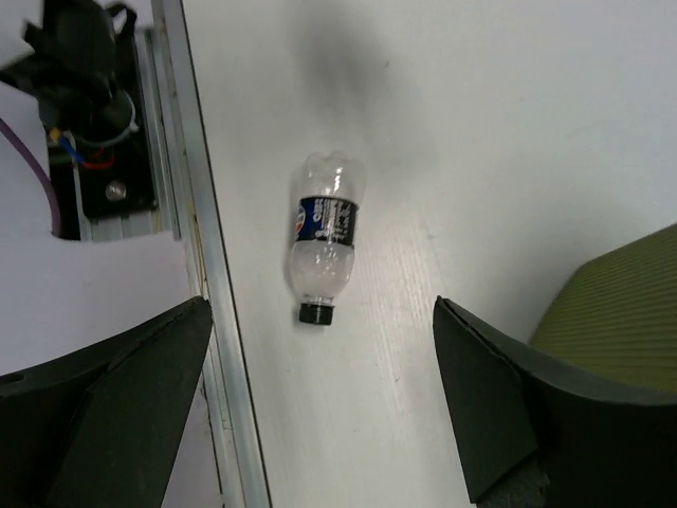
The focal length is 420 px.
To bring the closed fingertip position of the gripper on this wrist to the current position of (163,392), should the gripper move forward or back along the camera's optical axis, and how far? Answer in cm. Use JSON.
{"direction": "back", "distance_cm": 4.1}

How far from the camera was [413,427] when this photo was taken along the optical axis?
1.250ft

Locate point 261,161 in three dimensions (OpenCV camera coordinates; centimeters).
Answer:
(-7.9, -10.1, 42.5)

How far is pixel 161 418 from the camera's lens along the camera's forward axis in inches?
4.22

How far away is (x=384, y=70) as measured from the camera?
45.1cm

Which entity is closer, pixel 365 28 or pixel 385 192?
pixel 385 192

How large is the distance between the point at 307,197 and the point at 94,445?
12.06 inches

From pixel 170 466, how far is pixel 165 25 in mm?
482

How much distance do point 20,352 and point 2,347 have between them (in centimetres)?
1.7

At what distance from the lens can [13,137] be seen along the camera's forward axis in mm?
412

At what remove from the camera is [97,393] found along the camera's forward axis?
0.079m

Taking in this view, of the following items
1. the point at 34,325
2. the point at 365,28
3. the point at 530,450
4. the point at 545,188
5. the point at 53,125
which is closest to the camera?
the point at 530,450

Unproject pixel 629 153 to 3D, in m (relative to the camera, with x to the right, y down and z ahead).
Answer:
(0.314, -0.115, 0.442)

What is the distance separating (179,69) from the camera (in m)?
0.441

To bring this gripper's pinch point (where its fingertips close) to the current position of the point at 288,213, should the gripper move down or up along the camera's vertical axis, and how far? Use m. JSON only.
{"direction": "up", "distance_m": 0.064}

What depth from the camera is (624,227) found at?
42.7 cm

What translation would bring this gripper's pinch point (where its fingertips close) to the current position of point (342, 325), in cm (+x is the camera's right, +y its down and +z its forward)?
(1.0, 4.5, 24.6)

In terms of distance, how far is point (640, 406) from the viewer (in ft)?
0.158

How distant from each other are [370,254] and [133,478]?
331mm

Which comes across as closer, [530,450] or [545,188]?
[530,450]

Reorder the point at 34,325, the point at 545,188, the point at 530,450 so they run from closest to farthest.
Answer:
the point at 530,450, the point at 34,325, the point at 545,188

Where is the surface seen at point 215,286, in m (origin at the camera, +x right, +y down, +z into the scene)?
(-0.119, 0.025, 0.398)

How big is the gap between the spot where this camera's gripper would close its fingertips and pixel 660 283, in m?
0.238

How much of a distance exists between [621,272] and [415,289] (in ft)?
0.558

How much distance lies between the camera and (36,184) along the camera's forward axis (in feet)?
1.337

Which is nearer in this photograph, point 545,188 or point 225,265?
point 225,265

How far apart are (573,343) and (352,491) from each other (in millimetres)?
227
